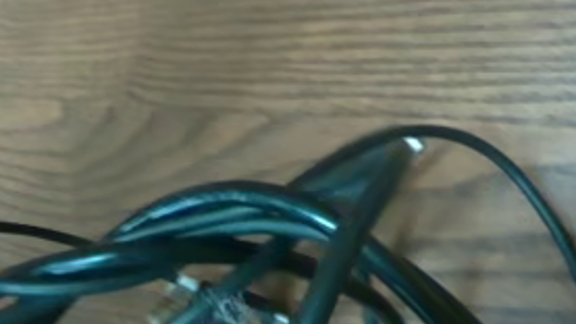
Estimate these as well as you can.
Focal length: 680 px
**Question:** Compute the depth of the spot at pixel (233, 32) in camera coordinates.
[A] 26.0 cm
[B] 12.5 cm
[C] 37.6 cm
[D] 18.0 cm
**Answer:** A

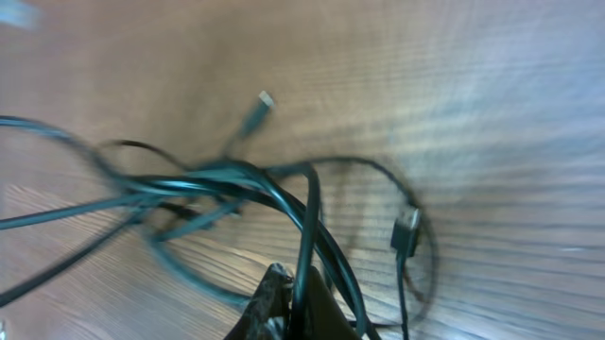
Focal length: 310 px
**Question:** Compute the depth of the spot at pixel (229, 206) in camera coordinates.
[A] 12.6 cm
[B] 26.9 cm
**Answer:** B

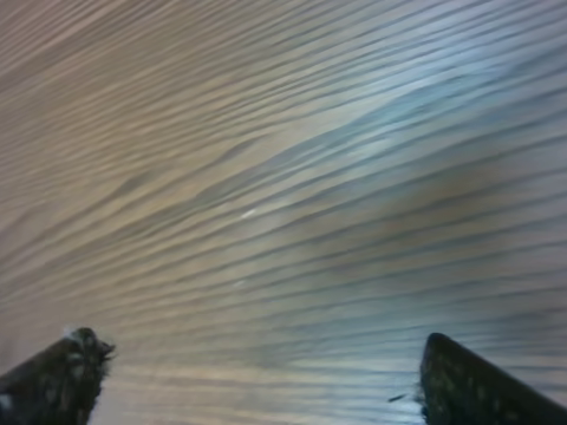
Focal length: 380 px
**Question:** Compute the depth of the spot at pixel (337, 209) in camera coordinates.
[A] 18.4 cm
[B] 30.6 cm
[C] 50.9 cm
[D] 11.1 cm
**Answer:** A

